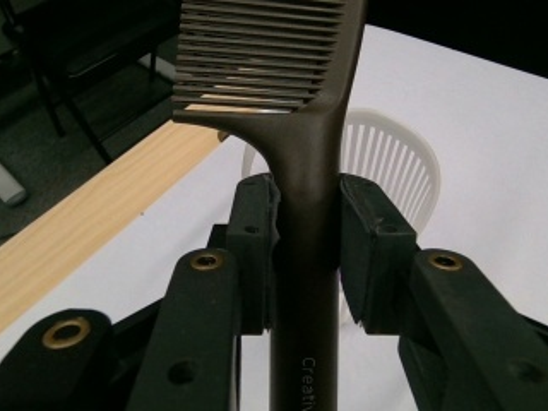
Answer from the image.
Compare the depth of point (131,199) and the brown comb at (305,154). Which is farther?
The more distant is point (131,199).

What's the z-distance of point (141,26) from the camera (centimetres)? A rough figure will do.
101 cm or so.

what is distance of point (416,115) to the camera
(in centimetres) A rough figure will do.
Looks like 40 cm.

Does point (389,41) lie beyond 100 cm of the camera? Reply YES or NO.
NO.

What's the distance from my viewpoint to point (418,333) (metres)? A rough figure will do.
Point (418,333) sits about 0.07 m away.

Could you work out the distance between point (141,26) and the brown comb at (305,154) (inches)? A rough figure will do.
approx 43 in

